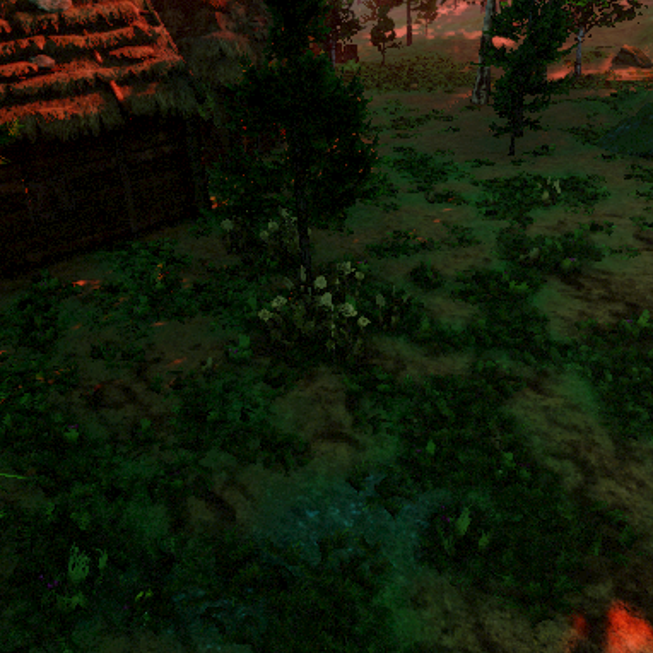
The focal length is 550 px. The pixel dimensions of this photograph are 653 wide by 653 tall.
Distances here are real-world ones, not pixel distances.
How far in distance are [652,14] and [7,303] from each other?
140 feet

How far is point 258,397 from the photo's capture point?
28.8 ft

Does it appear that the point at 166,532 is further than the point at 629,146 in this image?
No

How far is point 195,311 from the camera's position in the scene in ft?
36.7

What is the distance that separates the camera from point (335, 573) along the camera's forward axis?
6.31 meters

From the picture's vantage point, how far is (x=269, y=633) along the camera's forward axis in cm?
571

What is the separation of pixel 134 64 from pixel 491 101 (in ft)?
62.3

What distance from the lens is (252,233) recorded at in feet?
47.6

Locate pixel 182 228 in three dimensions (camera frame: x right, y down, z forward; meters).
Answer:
(-3.99, -2.72, 14.44)

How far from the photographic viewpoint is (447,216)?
50.3ft

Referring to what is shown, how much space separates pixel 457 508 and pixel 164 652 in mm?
3515

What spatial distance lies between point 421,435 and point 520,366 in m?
2.39

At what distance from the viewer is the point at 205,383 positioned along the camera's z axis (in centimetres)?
909

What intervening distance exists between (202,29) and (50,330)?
12.8 meters

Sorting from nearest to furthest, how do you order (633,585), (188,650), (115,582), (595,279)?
1. (188,650)
2. (115,582)
3. (633,585)
4. (595,279)

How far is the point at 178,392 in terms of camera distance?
8942 mm

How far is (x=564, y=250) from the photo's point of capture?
42.8ft

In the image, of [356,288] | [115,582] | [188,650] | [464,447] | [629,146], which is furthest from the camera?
[629,146]

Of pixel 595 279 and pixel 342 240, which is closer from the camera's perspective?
pixel 595 279

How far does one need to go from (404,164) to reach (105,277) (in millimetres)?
11621

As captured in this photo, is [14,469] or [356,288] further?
[356,288]

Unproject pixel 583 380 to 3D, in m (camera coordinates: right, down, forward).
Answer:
(3.82, 0.74, 9.11)

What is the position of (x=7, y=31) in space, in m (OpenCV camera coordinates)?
(-7.35, -6.81, 11.06)
